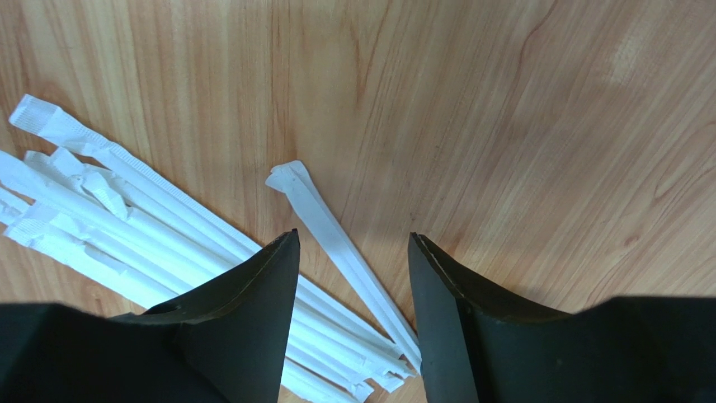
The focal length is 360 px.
In camera coordinates, the single wrapped straw at (344, 252) has a depth of 18.8 centimetres.
Looking at the worktop at (521, 126) and the surface at (499, 252), what sits nearer the lens is the worktop at (521, 126).
The distance from the worktop at (521, 126) to the wrapped straws at (126, 218) is 18.0 centimetres.
The distance between the lens and the wrapped straws at (126, 218) is 15.7 centimetres.
